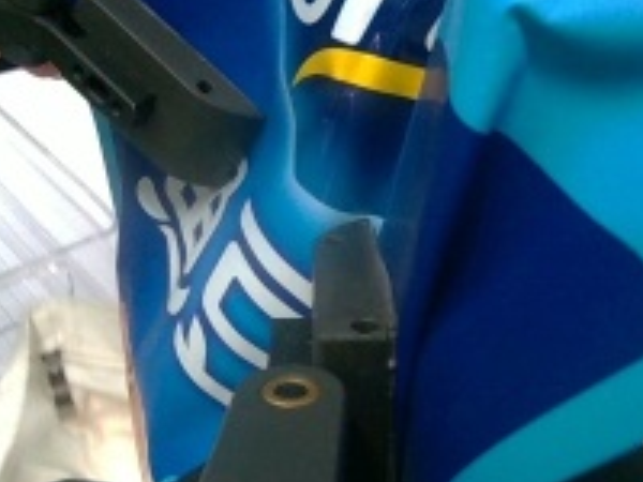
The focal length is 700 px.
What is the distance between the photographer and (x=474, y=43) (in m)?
0.061

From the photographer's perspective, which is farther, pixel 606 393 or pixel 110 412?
pixel 110 412

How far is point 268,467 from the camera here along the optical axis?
60 mm

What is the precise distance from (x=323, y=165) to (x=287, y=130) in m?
0.011

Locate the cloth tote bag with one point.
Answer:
(27,428)

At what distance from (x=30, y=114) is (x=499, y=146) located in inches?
25.67

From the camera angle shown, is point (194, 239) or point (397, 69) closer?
point (397, 69)

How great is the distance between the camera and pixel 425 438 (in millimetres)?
73

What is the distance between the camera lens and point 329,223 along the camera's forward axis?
4.10 inches

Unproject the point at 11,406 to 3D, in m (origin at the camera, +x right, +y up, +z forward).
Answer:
(-0.121, -0.065, 0.269)

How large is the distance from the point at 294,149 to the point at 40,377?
0.812 ft

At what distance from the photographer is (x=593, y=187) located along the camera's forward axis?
0.176ft

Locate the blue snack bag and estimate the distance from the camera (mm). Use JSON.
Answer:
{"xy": [593, 107], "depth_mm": 54}

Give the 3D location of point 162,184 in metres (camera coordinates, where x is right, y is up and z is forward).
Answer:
(-0.033, 0.012, 0.146)

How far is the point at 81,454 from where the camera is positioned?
335mm

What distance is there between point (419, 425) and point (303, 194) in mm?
44

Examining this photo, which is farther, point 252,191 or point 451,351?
point 252,191

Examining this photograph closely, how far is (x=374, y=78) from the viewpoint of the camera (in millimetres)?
97

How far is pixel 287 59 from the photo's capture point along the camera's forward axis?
0.110 meters
